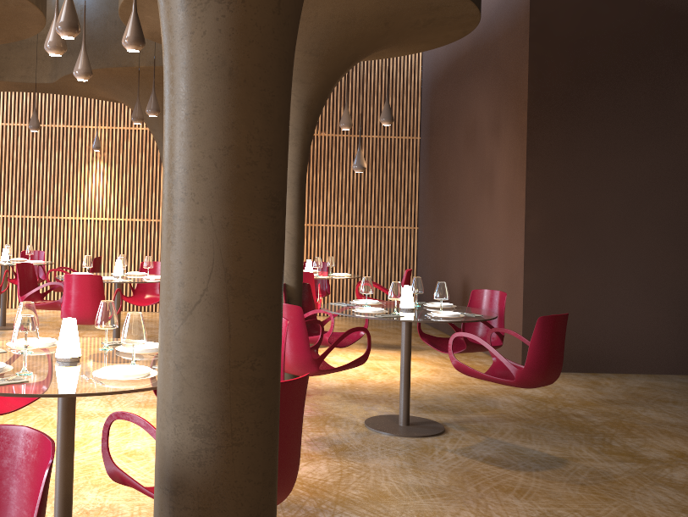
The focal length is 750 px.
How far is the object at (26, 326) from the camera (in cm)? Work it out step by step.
Edges: (33, 301), (22, 351)
Physical span ≈ 29.7 cm
Span in pixels = sqrt((33 - 22)^2 + (351 - 301)^2) = 51 px
Distance = focal length * physical span / span in pixels = 750 * 29.7 / 51 = 436.8 cm
